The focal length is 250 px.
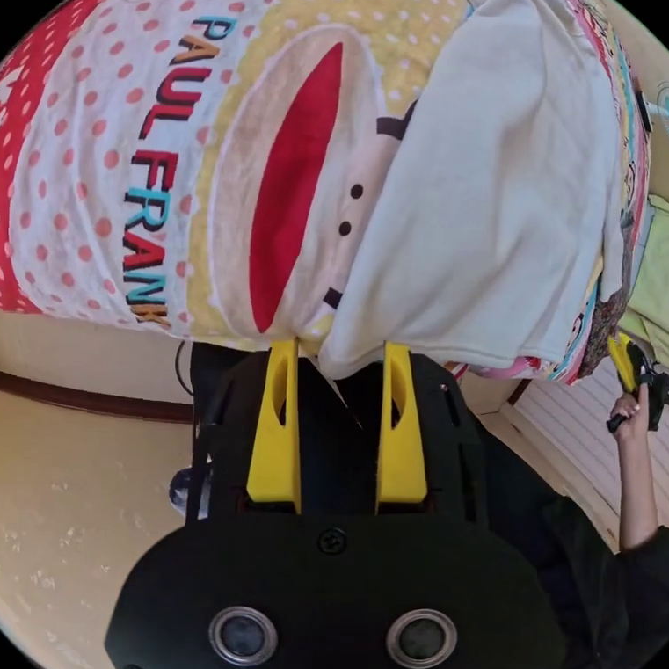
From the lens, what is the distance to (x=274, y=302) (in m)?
0.132

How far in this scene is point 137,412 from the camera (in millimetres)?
700

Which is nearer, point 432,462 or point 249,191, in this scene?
point 432,462

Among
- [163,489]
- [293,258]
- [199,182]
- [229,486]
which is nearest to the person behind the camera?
[229,486]

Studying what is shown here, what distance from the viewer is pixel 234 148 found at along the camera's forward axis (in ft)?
0.274

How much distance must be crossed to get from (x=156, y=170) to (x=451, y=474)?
0.155m

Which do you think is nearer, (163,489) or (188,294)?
(188,294)

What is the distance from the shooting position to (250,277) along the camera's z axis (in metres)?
0.118

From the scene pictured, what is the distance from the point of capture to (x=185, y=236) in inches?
3.74

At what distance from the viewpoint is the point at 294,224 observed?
11.3 cm

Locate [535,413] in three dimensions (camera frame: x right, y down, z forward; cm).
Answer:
(194.0, 73.7, 183.4)

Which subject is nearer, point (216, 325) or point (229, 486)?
point (229, 486)

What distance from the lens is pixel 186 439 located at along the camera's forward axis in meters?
0.715

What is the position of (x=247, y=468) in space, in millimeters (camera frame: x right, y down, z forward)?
(-26, 40, 65)

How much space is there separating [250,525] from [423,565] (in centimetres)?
4.1

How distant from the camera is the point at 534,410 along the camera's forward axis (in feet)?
6.055

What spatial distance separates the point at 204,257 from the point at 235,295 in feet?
0.084

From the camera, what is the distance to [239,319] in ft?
0.437

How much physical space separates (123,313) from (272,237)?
0.300ft

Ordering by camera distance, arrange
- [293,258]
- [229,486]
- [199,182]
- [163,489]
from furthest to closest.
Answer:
[163,489] > [293,258] > [199,182] > [229,486]

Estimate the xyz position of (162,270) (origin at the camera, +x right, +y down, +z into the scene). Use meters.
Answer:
(-0.081, -0.031, 0.099)

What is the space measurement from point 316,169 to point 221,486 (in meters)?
0.132

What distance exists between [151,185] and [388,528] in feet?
0.470
